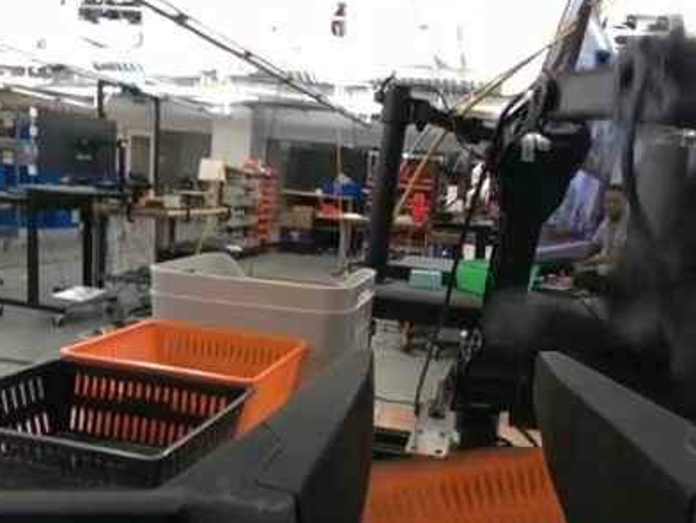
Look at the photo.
Question: What distance separates the spot at pixel (262,447) from the camera?
Answer: approximately 6.8 cm

Question: Does the spot at pixel (379,419) or the spot at pixel (169,77) sit farther from the camera?
Answer: the spot at pixel (169,77)

Question: Depth of the spot at pixel (296,328) from the viewer?
Answer: approximately 50.1 cm

